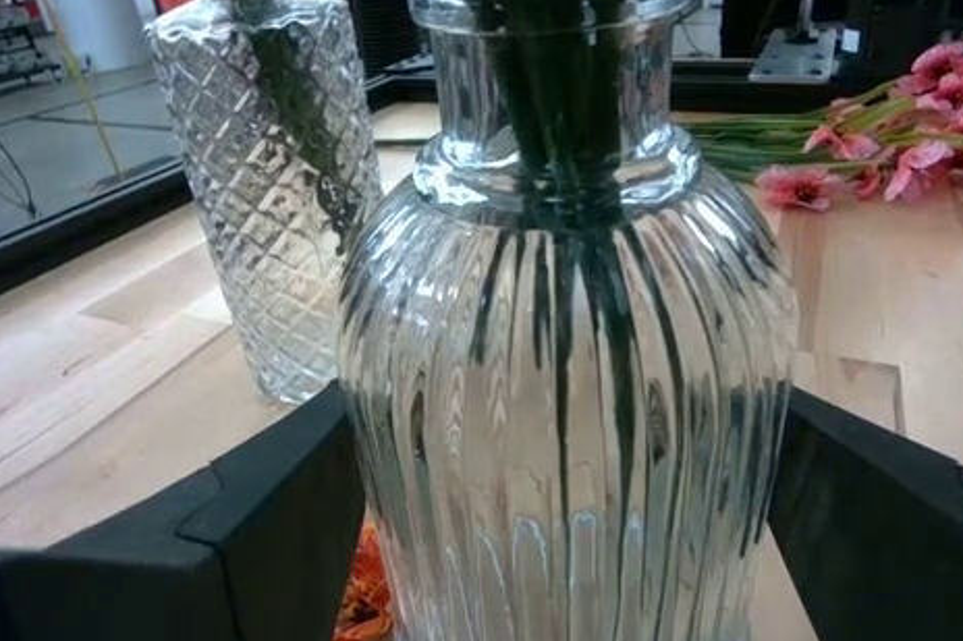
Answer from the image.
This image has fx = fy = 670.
A curtain drawn sideways across the camera's view hides the diamond-cut vase located at (x=258, y=160) sooner than the loose pink spray. Was it drawn from the left or right?
Answer: Left
From the viewpoint of someone facing the lens, which side is the diamond-cut vase located at (x=258, y=160) on when compared to the loose pink spray, left or right?
Answer: Right
If the two objects were slid sideways until they lined up along the camera's line of sight, which would be blocked from view, the ribbed vase located at (x=571, y=391) or the loose pink spray?
Answer: The loose pink spray
If the image were displayed upside down on a monitor, which of the ribbed vase located at (x=571, y=391) or the loose pink spray would a viewer see further down the screen?
Answer: The loose pink spray
If this photo were converted to a disparity image with closer points shown lighter, which would be lighter, the loose pink spray or the ribbed vase located at (x=571, y=391)?
Answer: The ribbed vase
After a quarter turn clockwise of the image, which of the diamond-cut vase located at (x=258, y=160) or the ribbed vase located at (x=571, y=391) lies closer to the right edge?
Answer: The diamond-cut vase
